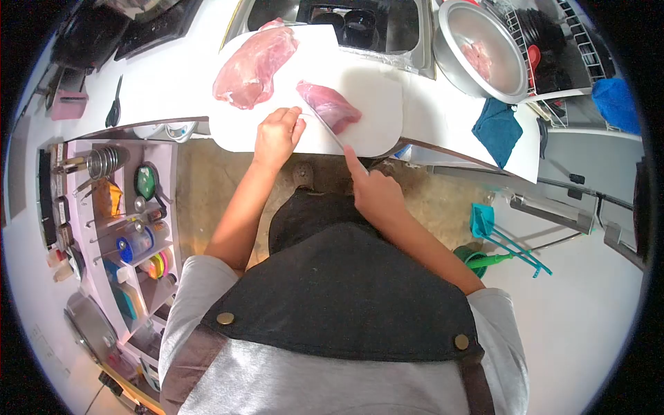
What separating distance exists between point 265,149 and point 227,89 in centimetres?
13.2

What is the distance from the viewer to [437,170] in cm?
122.3

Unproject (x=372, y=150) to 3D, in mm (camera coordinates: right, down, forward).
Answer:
(86, -108, 372)

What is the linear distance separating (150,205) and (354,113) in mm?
1395

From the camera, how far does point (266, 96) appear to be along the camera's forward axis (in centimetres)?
33.1

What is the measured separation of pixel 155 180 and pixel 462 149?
159.5cm

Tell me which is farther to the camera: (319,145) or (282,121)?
(319,145)

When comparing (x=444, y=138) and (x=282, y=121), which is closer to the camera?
(x=282, y=121)

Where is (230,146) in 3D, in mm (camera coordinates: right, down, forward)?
(-180, -119, 360)

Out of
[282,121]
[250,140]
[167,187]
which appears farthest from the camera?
[167,187]

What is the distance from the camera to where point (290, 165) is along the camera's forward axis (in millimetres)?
1163

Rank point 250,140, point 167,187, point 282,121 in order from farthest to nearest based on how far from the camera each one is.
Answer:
point 167,187, point 250,140, point 282,121

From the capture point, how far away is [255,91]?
30.7 centimetres

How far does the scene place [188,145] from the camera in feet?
3.777

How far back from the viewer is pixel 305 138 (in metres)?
0.363

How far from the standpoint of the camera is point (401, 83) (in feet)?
1.114

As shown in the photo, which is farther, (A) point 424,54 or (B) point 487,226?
(B) point 487,226

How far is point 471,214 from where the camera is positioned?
4.182 feet

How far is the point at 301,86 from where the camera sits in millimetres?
313

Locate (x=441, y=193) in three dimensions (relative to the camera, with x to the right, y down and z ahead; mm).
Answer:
(798, -107, 1306)

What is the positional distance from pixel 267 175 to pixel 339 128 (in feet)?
0.475

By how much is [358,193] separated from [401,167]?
1044mm

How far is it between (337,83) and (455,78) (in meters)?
0.246
